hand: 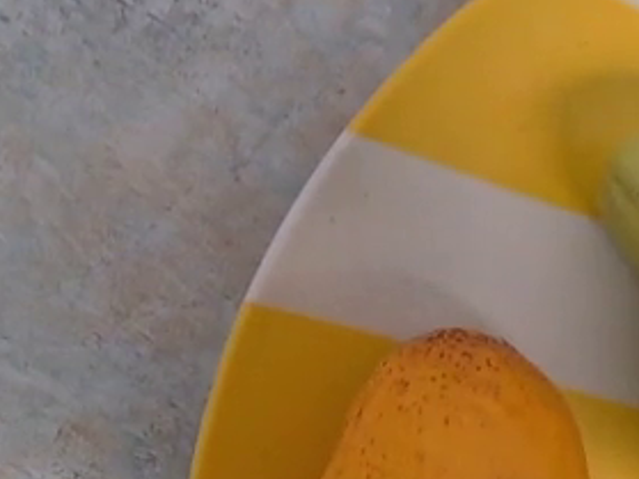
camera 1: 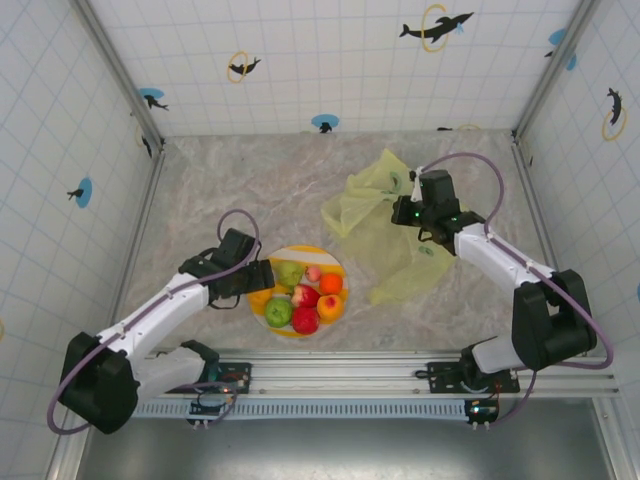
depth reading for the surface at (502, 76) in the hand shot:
14.3 cm
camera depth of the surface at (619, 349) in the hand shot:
14.9 cm
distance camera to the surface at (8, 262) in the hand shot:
14.6 cm
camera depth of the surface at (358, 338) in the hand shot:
14.3 cm
